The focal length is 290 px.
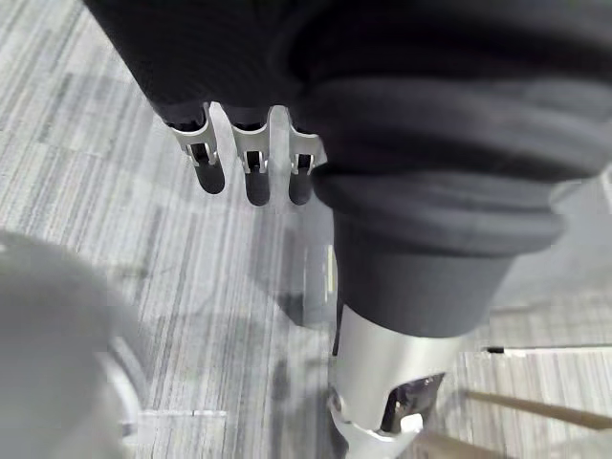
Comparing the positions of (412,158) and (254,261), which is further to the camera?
(254,261)

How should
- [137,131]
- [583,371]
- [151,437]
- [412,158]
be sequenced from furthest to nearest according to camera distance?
[583,371] → [137,131] → [151,437] → [412,158]

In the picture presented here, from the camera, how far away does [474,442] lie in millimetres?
716

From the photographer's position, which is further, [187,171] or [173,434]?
[187,171]

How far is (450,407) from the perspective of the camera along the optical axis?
71.9 centimetres

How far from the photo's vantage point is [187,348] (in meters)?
0.538

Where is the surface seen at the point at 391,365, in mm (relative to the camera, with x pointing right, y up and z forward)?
(19, -31, 70)

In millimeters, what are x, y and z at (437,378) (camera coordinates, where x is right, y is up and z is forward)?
(33, -37, 76)

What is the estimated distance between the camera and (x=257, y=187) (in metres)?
0.181

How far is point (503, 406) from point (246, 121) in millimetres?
998

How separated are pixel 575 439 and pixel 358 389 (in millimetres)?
1235

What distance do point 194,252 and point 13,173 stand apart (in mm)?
339

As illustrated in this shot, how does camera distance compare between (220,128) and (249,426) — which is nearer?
(249,426)

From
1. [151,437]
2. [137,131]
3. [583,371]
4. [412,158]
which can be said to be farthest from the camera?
[583,371]

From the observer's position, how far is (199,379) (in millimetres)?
530

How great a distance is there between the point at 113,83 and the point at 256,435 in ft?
2.572

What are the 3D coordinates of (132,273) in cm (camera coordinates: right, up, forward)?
(-33.8, -6.7, 54.1)

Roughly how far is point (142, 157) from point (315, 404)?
2.059 ft

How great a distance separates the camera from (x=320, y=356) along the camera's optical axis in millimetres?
628

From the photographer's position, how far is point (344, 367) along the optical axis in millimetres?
85

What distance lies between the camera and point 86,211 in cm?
54.2

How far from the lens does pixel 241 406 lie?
542 millimetres

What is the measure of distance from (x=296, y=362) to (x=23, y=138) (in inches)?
26.85
